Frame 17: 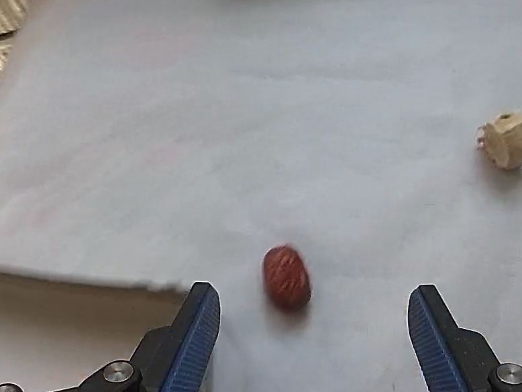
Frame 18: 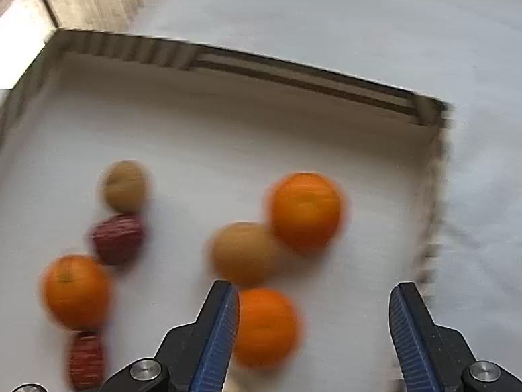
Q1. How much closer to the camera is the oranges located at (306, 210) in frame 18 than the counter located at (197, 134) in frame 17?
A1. 5.2cm

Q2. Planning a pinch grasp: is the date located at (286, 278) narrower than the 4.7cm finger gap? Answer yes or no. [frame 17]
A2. Yes

